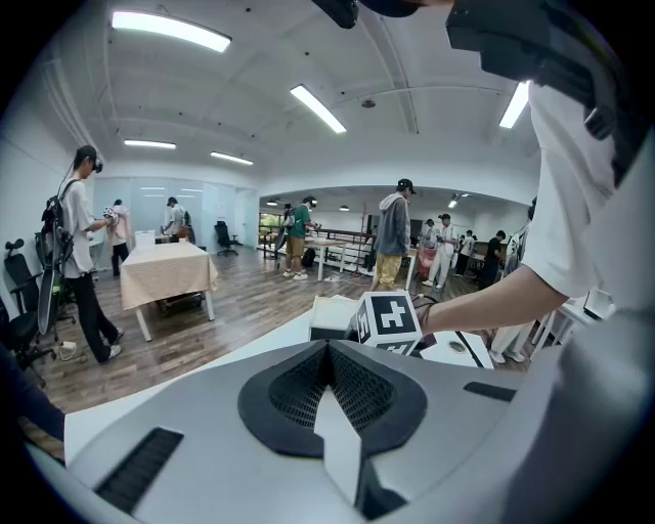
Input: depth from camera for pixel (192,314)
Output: about 57.5 in
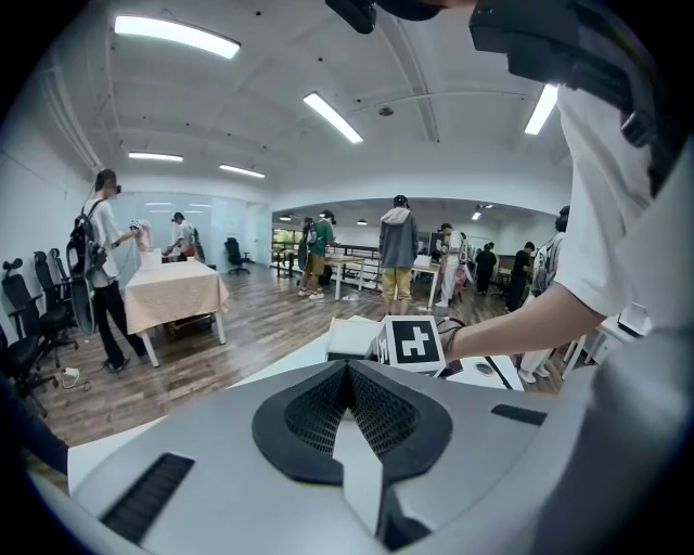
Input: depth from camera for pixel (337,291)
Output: about 120.1 in
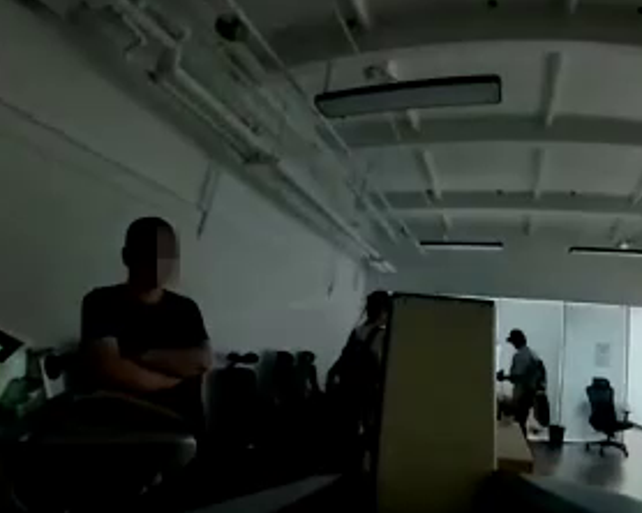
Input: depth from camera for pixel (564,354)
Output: about 175.0 in
